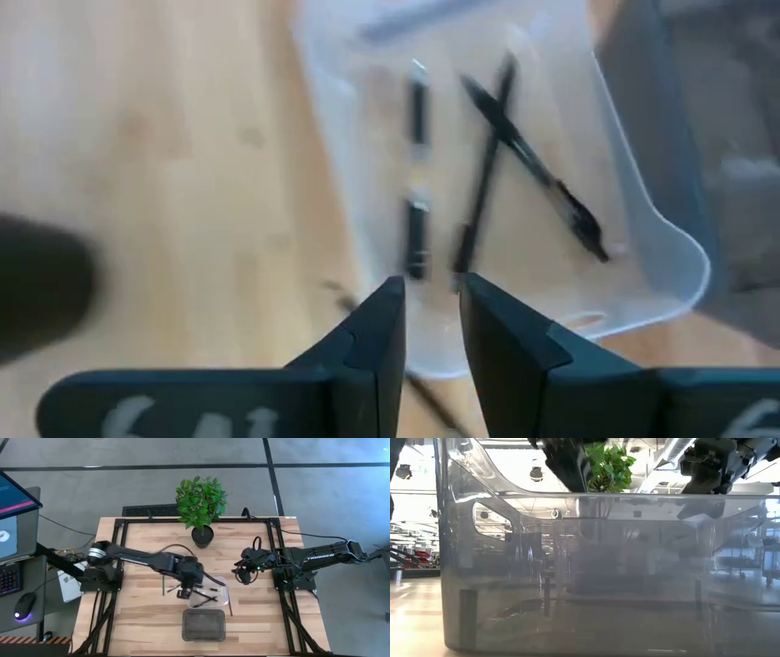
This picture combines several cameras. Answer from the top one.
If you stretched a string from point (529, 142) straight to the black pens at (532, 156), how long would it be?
0.9 cm
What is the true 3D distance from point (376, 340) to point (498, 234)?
20.0 cm
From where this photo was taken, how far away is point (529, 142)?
25.5 cm
